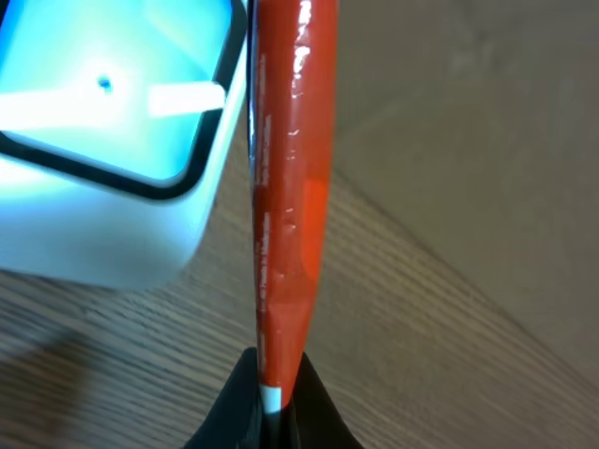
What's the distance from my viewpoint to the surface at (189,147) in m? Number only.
0.138
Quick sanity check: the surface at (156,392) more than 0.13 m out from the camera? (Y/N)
Y
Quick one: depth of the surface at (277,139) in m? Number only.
0.062
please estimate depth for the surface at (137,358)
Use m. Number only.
0.177
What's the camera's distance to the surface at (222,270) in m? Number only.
0.211
